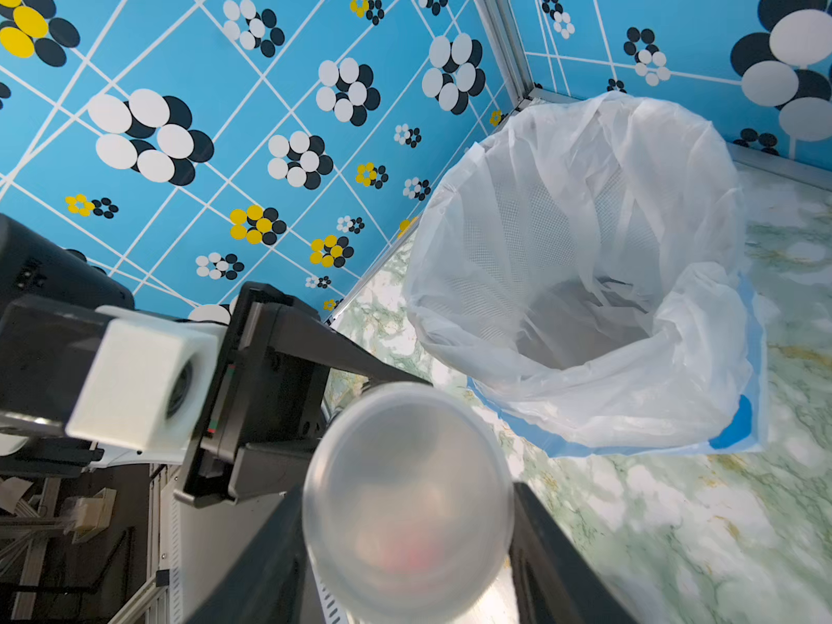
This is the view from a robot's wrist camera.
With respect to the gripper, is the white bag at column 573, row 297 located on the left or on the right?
right
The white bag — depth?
18.6 inches
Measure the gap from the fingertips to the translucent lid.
0.2 inches
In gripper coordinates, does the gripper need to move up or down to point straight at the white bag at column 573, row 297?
down
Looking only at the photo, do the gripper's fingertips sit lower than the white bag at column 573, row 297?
yes
